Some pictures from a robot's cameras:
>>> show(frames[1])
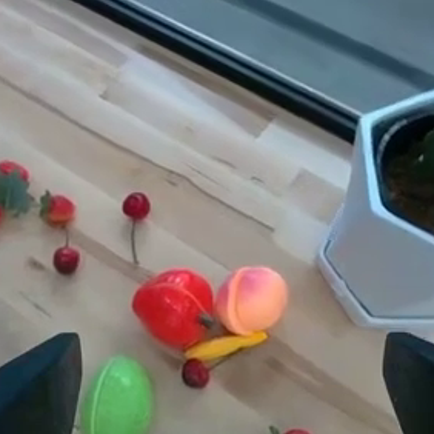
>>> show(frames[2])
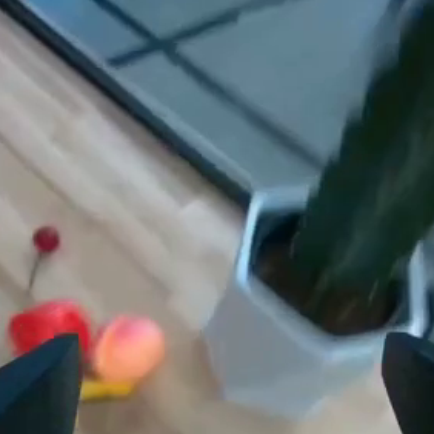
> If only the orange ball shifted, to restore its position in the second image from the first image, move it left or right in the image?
Left
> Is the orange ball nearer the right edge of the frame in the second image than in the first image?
No
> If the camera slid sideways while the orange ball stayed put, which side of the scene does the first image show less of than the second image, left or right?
Right
